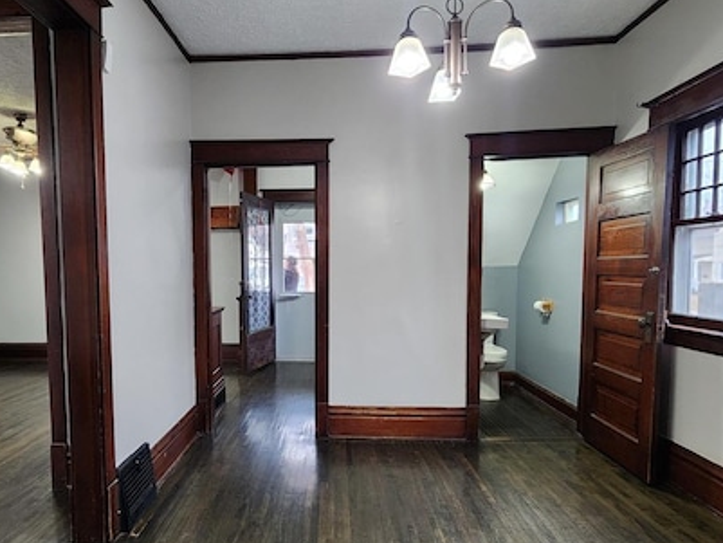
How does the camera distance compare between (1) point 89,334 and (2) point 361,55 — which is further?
(2) point 361,55

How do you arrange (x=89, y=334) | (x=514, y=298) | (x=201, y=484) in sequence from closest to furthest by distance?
1. (x=89, y=334)
2. (x=201, y=484)
3. (x=514, y=298)

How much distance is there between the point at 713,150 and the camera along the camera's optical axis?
9.50ft

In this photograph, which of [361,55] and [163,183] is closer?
[163,183]

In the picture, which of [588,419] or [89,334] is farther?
[588,419]

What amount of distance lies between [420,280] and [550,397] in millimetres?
1865

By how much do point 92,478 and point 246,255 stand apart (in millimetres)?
3258

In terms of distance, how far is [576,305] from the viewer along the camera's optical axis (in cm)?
405

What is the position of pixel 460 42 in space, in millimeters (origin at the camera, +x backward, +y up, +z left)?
(-1961, 892, -370)

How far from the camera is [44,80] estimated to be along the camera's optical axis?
225cm

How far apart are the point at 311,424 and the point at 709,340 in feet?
8.62

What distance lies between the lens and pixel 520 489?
107 inches

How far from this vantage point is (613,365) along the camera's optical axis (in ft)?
10.6

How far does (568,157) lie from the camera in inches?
155

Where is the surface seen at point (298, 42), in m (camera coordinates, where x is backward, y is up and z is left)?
(-3.33, 1.58, 0.47)

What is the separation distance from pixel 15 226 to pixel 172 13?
15.7 feet

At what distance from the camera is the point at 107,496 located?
1.94 metres

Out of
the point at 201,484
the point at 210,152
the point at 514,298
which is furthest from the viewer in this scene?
the point at 514,298

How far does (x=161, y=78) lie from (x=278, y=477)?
103 inches

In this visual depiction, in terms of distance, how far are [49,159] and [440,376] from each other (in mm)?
2864

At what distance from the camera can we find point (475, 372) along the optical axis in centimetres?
348

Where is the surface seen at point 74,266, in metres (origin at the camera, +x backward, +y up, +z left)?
(-1.94, 0.02, 1.30)

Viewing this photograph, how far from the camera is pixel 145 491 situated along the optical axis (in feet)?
7.41
